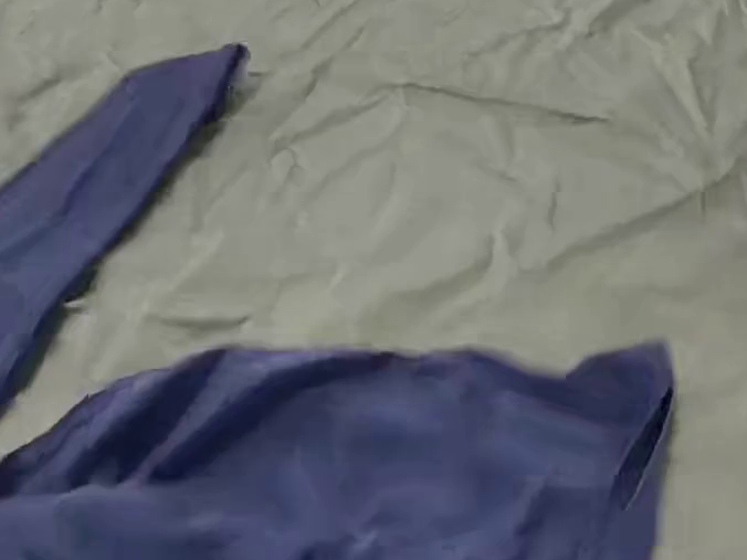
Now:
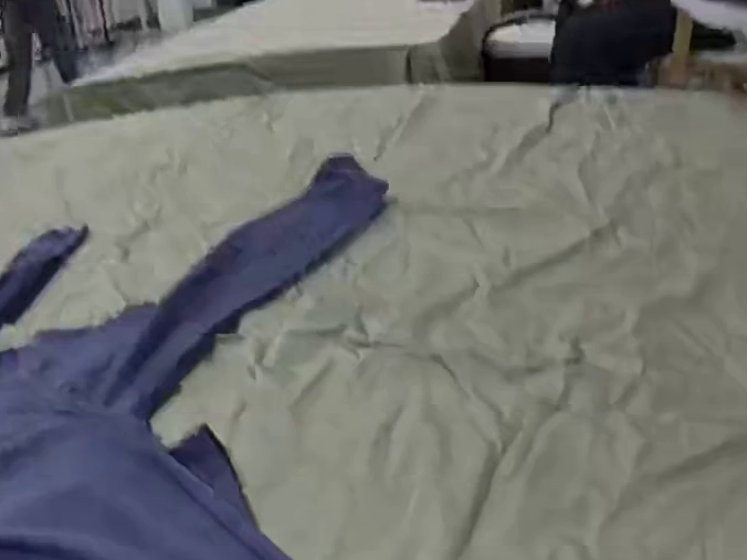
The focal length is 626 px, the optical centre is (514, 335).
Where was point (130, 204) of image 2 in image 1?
[55, 45]
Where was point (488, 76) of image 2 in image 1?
out of view
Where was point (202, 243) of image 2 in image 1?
[110, 110]
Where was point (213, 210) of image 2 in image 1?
[147, 57]
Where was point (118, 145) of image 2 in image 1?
out of view
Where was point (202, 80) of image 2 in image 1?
out of view
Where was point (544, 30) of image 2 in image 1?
out of view
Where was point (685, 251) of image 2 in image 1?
out of view
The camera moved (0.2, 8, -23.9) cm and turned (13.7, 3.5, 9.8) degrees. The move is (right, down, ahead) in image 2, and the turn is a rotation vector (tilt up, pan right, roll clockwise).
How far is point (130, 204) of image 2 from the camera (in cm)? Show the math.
In image 1: (55, 45)
Lens distortion: too large to triangulate
Depth by eye ≈ 70.6 cm
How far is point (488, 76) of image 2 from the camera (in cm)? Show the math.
In image 1: out of view, so can't triangulate
Depth by eye ≈ 229.0 cm
